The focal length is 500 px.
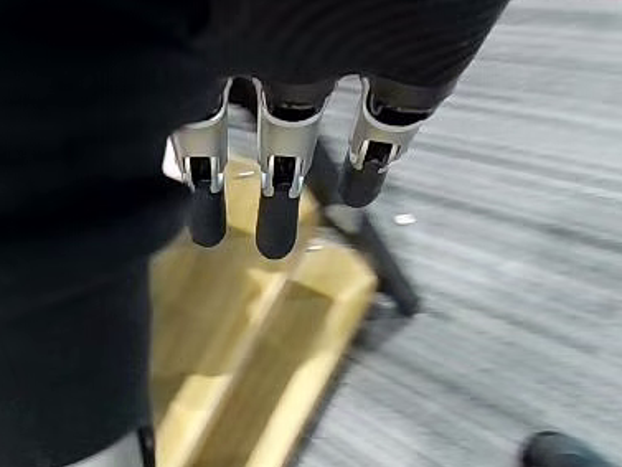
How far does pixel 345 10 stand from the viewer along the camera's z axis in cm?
7.3

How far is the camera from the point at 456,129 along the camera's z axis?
27.91 inches

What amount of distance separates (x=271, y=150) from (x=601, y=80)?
25.31 inches

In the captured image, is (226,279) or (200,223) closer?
(200,223)

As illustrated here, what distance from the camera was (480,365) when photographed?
0.58 metres

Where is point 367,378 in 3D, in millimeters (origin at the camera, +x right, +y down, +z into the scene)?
(68, 181, 617)

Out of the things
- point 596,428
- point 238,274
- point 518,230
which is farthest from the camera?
point 518,230

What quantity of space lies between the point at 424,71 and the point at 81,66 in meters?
0.06

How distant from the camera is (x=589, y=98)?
657mm

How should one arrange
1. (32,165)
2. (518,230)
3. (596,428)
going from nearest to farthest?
(32,165)
(596,428)
(518,230)

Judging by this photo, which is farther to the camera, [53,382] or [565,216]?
[565,216]

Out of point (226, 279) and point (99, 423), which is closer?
point (99, 423)

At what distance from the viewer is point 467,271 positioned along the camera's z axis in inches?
24.66

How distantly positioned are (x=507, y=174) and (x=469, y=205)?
2.24 inches

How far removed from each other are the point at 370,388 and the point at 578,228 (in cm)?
29.5

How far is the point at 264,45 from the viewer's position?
76mm

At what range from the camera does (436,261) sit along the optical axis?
0.65 metres

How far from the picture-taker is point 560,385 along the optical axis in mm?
544

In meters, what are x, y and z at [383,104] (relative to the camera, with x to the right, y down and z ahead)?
(0.017, -0.030, 0.125)

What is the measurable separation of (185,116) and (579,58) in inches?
28.94

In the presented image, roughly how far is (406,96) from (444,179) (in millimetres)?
594

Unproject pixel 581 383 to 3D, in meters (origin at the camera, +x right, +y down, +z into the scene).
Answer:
(0.273, 0.155, 0.538)

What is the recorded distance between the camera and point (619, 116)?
2.079ft
